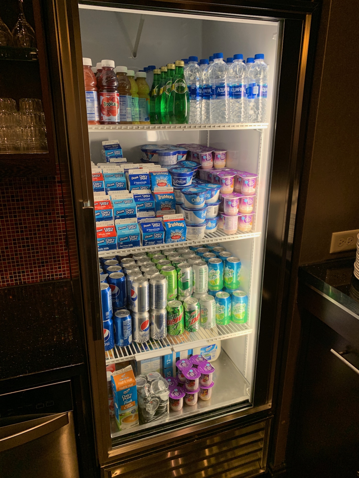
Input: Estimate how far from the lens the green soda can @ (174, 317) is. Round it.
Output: About 1.7 m.
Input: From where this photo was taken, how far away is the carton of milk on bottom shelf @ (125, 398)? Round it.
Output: Estimated at 1.6 m.
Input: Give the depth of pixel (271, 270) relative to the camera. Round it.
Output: I'd say 1.6 m.
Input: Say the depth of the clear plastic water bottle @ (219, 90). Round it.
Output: The clear plastic water bottle @ (219, 90) sits about 1.6 m away.
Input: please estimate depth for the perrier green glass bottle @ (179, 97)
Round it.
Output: It's 1.5 m away.
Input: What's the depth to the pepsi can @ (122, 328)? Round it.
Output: Maybe 1.6 m.
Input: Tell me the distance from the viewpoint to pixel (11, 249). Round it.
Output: Roughly 1.7 m.
